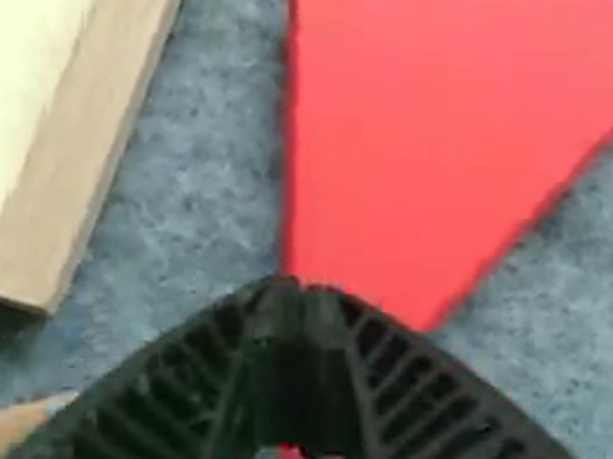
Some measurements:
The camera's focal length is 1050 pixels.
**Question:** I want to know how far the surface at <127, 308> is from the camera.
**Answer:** Approx. 14.8 centimeters.

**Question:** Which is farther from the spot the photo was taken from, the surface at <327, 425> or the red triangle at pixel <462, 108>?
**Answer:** The red triangle at pixel <462, 108>.

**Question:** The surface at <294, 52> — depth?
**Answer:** Approx. 14.7 centimeters.

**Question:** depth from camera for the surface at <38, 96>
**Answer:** Approx. 15.1 centimeters.

